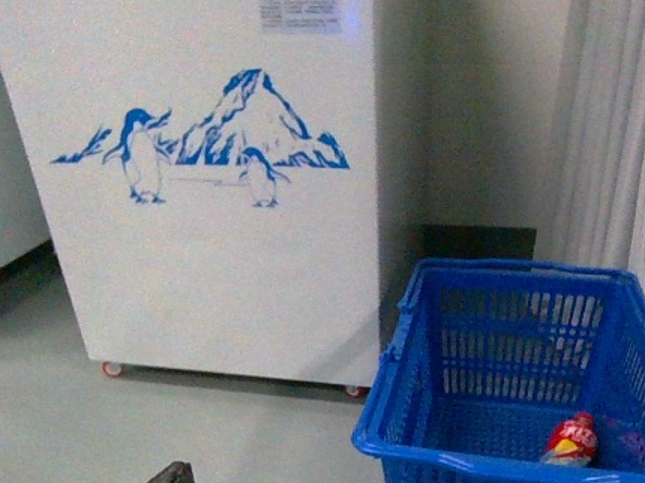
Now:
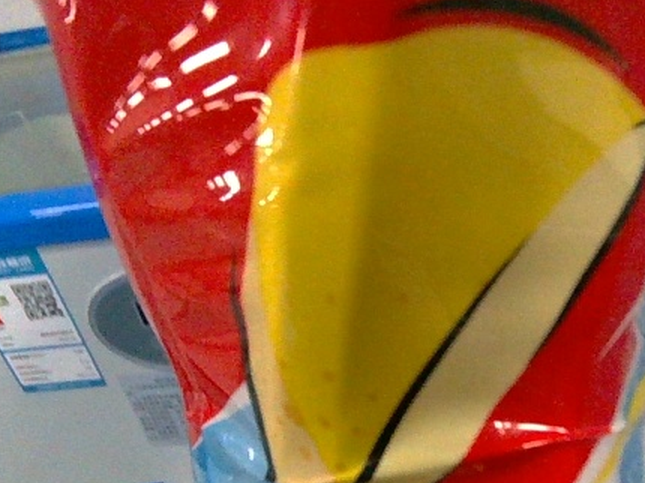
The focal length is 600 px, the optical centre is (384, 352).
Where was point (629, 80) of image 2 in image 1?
out of view
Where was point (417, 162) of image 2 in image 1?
out of view
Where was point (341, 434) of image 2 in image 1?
out of view
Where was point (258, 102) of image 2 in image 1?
out of view
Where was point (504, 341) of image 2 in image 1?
out of view
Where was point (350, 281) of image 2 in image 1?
out of view
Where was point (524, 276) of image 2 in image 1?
out of view
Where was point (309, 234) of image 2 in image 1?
out of view
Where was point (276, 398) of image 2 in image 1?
out of view
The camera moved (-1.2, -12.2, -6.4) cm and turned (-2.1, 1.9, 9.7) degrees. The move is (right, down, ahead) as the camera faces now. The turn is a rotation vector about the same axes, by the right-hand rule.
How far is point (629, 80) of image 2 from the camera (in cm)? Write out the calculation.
Same point in image 1: out of view, so can't triangulate
Depth ≈ 6.1 cm
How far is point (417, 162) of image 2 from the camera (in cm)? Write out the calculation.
Same point in image 1: out of view, so can't triangulate
Depth ≈ 5.8 cm
